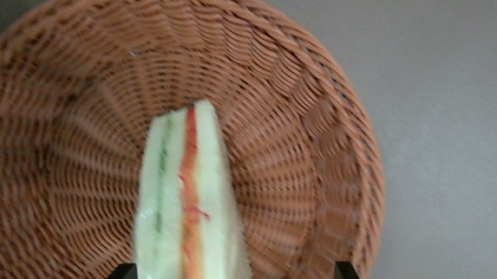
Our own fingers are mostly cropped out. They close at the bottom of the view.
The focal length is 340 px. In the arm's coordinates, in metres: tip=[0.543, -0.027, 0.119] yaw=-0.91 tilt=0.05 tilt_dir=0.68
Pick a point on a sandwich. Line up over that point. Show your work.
Sandwich: at (186, 239)
Going straight down, the gripper lands at: (263, 210)
Offset right in the picture ≈ -0.037 m
Offset up in the picture ≈ 0.007 m (as if seen from straight overhead; perspective puts the point's pixel below the landing spot)
Picture right, in the arm's axes = (cos(yaw), sin(yaw)) = (cos(-0.91), sin(-0.91)) = (0.614, -0.790)
Picture up, in the arm's axes = (-sin(yaw), cos(yaw)) = (0.790, 0.614)
Move = offset right · picture right + offset up · picture up = -0.037 · (0.614, -0.790) + 0.007 · (0.790, 0.614) = (-0.017, 0.034) m
Target = tip + move = (0.543, -0.027) + (-0.017, 0.034) = (0.526, 0.007) m
Distance to move = √((-0.017)² + 0.034²) = 0.038 m
Lined up before moving (within 0.02 m)? 0.038 ≥ 0.02, so no
